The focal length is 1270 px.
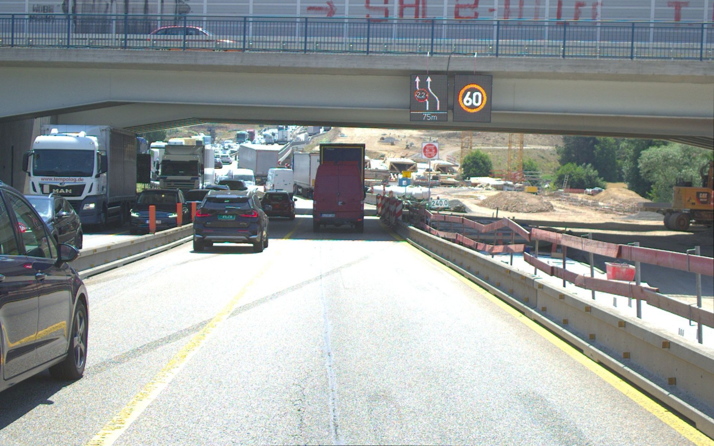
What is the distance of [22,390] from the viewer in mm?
8477

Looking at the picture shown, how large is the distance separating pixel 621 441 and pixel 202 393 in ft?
11.0

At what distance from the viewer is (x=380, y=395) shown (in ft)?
32.1

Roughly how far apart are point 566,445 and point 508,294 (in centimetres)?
1119

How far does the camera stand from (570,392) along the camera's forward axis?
1015cm

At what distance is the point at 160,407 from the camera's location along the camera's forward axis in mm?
9277

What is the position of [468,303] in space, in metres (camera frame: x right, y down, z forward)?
(1.65, 1.22, 18.45)

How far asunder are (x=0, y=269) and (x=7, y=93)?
44.6m

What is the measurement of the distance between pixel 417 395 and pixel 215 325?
5.67 meters

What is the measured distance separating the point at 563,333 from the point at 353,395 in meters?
4.80

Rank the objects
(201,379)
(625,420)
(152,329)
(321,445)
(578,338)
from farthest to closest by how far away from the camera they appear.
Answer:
(152,329), (578,338), (201,379), (625,420), (321,445)

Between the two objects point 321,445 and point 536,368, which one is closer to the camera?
point 321,445

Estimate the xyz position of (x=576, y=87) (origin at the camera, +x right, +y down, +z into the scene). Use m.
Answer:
(7.94, -4.64, 45.56)

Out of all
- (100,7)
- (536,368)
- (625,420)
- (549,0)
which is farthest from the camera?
(100,7)

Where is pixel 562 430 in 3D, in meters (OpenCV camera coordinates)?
(1.38, 1.41, 8.48)

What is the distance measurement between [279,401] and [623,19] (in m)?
49.6

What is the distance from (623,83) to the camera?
45.1 metres

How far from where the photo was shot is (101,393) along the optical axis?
983 cm

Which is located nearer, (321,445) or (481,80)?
(321,445)

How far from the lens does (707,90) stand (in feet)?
146

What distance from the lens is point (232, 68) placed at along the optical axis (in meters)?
47.9

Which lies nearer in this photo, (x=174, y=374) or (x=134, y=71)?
(x=174, y=374)

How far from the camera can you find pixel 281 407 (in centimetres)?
941
